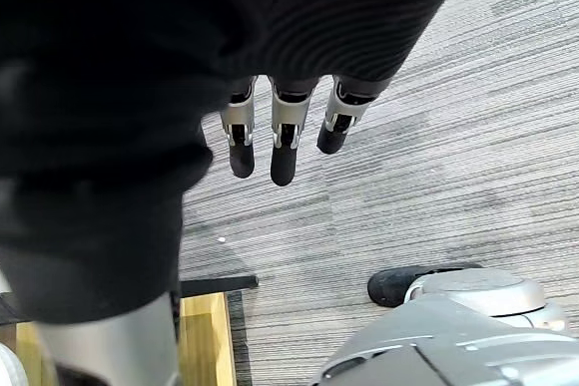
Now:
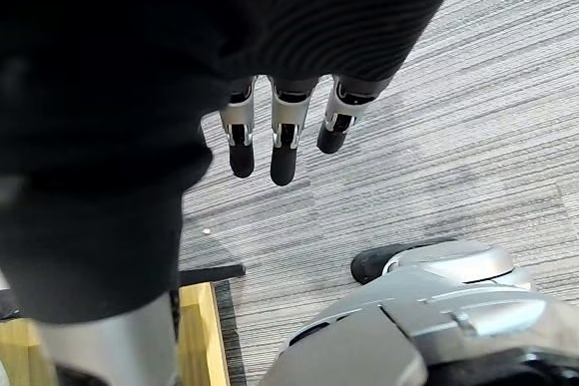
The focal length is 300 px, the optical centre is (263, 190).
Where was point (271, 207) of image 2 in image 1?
[287, 220]
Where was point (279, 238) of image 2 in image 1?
[294, 252]
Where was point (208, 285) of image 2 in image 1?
[221, 295]
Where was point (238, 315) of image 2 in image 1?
[248, 327]
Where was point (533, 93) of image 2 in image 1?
[564, 119]
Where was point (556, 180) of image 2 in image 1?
out of view
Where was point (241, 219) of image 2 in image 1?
[256, 230]
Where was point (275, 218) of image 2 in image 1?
[291, 231]
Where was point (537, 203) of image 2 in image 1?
[566, 233]
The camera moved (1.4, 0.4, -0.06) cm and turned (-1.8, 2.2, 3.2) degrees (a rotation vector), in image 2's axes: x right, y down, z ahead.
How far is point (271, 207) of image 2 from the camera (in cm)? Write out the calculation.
Same point in image 1: (287, 220)
Lens distortion: small
Without the rotation = (287, 220) rotated by (1.8, -2.2, -3.2) degrees = (277, 209)
Shift in x = 277 − 271 = 6 px, too small to triangulate
Estimated depth ≈ 61.1 cm
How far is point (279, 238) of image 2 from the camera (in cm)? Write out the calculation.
Same point in image 1: (294, 252)
Lens distortion: small
Without the rotation = (294, 252) rotated by (1.8, -2.2, -3.2) degrees = (285, 241)
Shift in x = 285 − 279 = 6 px, too small to triangulate
Estimated depth ≈ 59.7 cm
